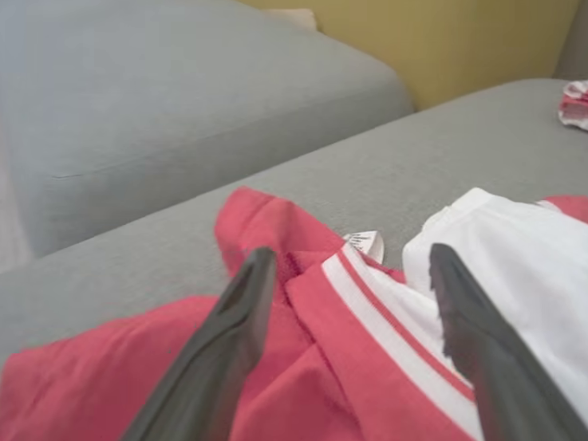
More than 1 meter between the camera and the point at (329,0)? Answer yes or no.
No

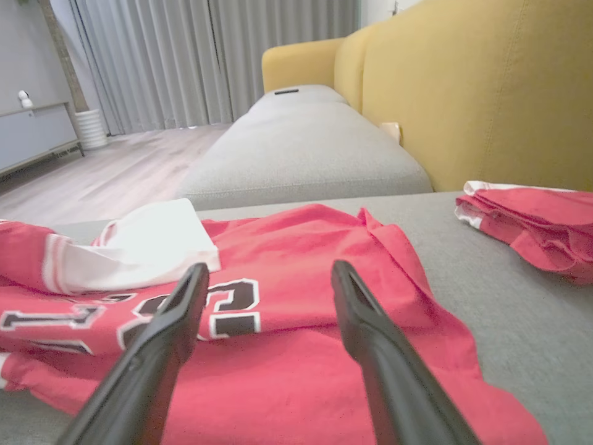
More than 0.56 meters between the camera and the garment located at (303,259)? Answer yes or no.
No

